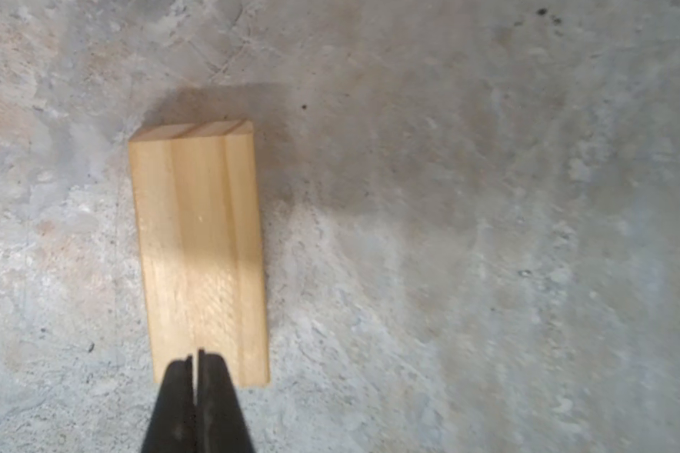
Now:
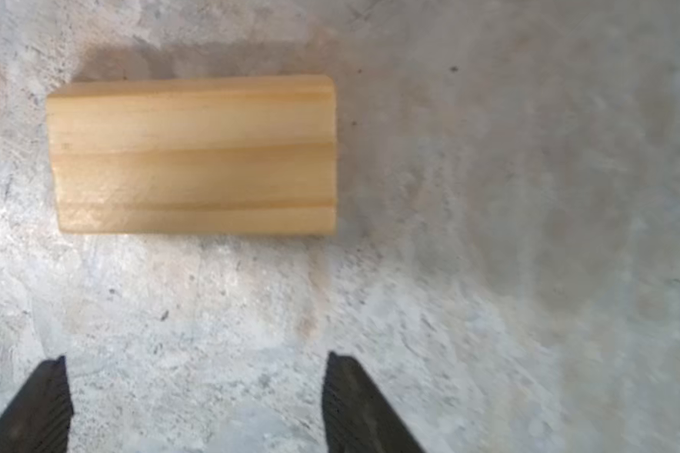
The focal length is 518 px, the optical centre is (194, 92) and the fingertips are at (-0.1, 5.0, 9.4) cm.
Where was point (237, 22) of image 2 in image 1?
[117, 86]
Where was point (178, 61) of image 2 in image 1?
[73, 124]
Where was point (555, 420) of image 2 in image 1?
[444, 408]
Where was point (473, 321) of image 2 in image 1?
[357, 325]
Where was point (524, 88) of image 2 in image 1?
[366, 117]
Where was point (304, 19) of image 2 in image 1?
[172, 78]
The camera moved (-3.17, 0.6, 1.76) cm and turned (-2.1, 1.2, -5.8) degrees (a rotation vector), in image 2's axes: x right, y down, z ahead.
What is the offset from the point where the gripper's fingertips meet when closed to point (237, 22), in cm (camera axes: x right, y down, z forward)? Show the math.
In image 1: (117, 86)
Lens distortion: small
Corrected for the turn = (117, 86) rotated by (2.1, -1.2, 5.8) degrees = (108, 59)
Disparity in x = 108 - 237 = -129 px
Pixels from centre = 108 - 194 = -86 px
Depth = (focal length · move right - pixels from centre · move ahead) / disparity = (518 · (-3.17) - (-86) · 1.76) / (-129) = (-1642.06 - (-151.36)) / (-129) = -1490.7 / (-129) = 11.6 cm
Right of the camera = (x - centre x) · depth / focal length = (237 - 194) · 11.6 / 518 = 1.0 cm
Down from the camera = (y - centre y) · depth / focal length = (22 - 92) · 11.6 / 518 = -1.6 cm
From the fingertips = (right, down, depth) - fingertips = (1.0, -1.6, 11.6) - (-0.1, 5.0, 9.4) = (1.1, -6.6, 2.2) cm
Between the fingers? no
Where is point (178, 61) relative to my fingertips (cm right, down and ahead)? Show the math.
In image 1: (73, 124)
Lens distortion: small
Corrected for the turn = (73, 124) rotated by (2.1, -1.2, 5.8) degrees = (60, 92)
Disparity in x = 60 - 178 = -118 px
Pixels from centre = 60 - 194 = -134 px
Depth = (focal length · move right - pixels from centre · move ahead) / disparity = (518 · (-3.17) - (-134) · 1.76) / (-118) = (-1642.06 - (-235.84)) / (-118) = -1406.22 / (-118) = 11.9 cm
Right of the camera = (x - centre x) · depth / focal length = (178 - 194) · 11.9 / 518 = -0.4 cm
Down from the camera = (y - centre y) · depth / focal length = (61 - 92) · 11.9 / 518 = -0.7 cm
From the fingertips = (right, down, depth) - fingertips = (-0.4, -0.7, 11.9) - (-0.1, 5.0, 9.4) = (-0.3, -5.7, 2.5) cm
Between the fingers? no
